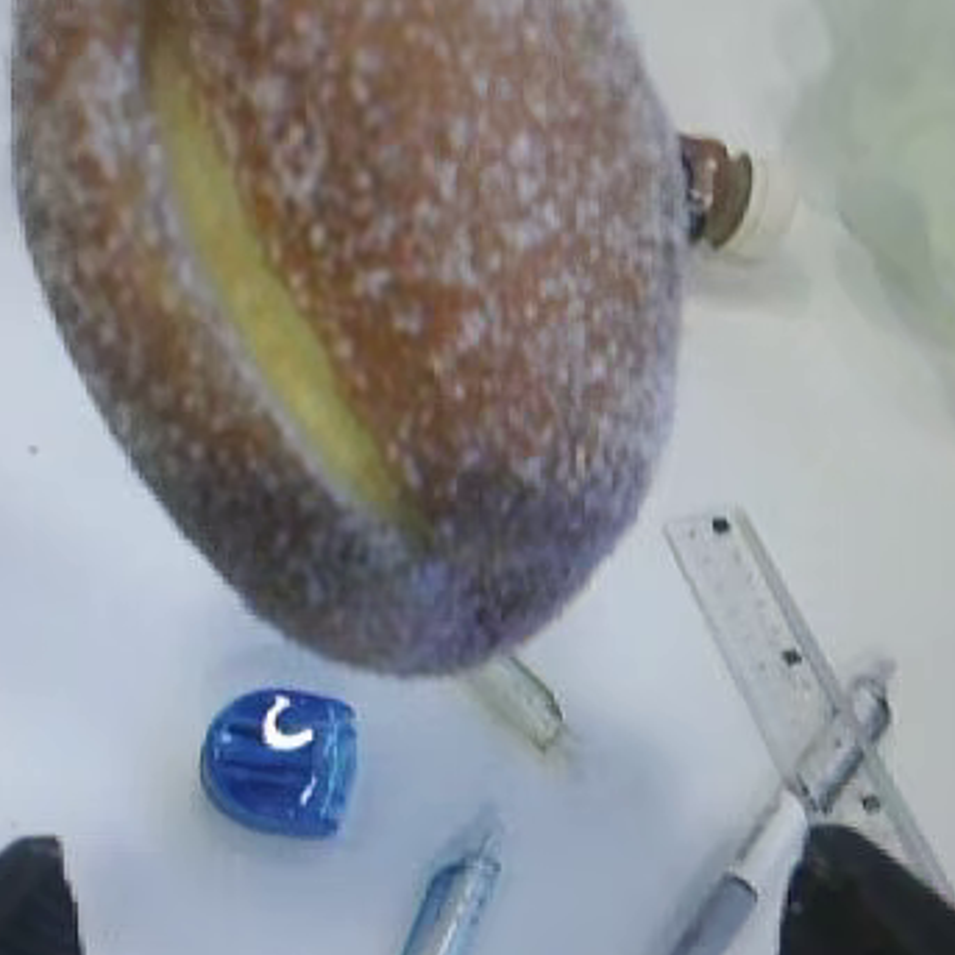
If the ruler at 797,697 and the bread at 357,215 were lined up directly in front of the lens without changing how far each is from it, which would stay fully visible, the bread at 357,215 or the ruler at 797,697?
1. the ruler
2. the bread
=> 2. the bread
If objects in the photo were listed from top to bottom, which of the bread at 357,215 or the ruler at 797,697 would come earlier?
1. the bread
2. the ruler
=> 1. the bread
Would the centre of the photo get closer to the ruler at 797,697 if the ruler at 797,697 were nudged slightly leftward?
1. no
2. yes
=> 2. yes
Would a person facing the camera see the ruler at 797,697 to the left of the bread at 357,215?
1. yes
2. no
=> 1. yes
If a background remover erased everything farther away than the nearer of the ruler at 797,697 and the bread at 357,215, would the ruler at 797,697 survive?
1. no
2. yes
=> 1. no
